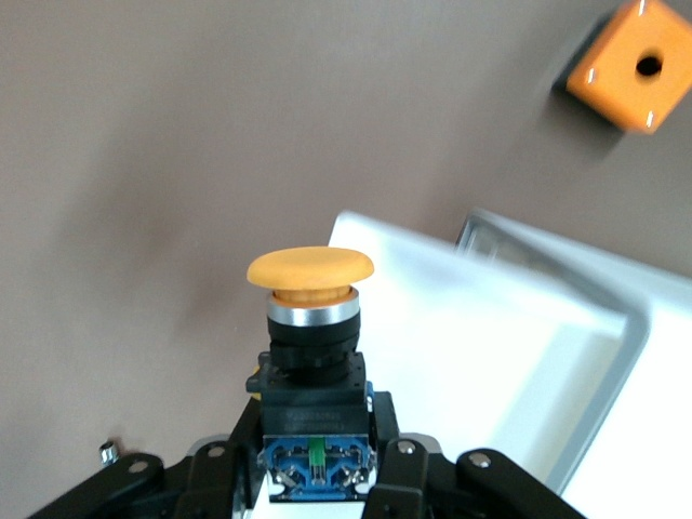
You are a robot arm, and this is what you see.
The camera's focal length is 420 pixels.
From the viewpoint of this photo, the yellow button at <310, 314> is 0.125 m away.
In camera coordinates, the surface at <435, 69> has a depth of 0.403 m.
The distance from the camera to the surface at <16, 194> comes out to 0.457 m.
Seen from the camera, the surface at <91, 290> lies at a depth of 0.491 m.
